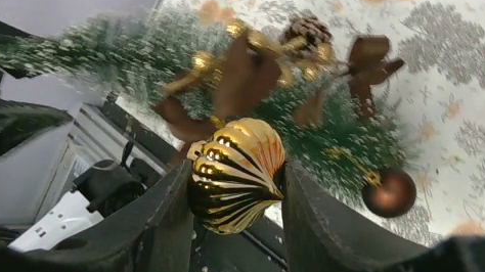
Prompt: The dark brown ball ornament width in metres? No need to be exact.
Response: ~0.04 meters

Prompt: For the log: distance between the dark brown ball ornament at <390, 199> and the gold shell at <237, 164> in metres? No need to be exact.
Response: ~0.26 meters

